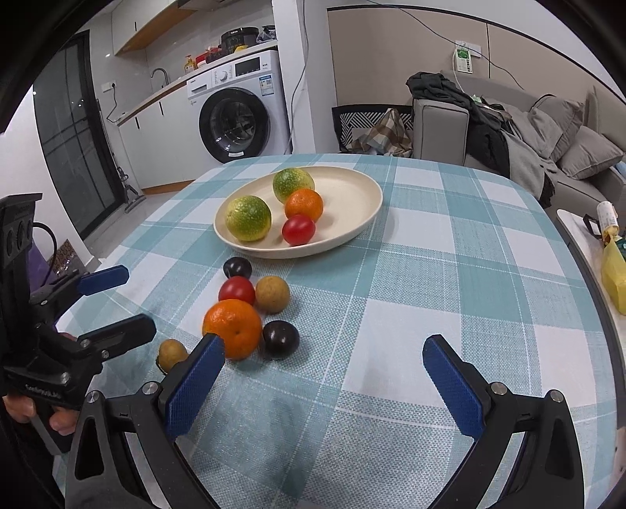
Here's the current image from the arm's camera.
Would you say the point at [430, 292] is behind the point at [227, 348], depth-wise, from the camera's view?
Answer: yes
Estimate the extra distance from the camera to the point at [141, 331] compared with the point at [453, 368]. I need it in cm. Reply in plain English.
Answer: Around 6.7 cm deeper.
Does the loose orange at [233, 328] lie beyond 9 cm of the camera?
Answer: yes
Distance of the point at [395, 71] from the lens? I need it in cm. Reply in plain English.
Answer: The point at [395, 71] sits about 134.8 cm away.
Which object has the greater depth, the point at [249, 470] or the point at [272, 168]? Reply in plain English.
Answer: It's the point at [272, 168].
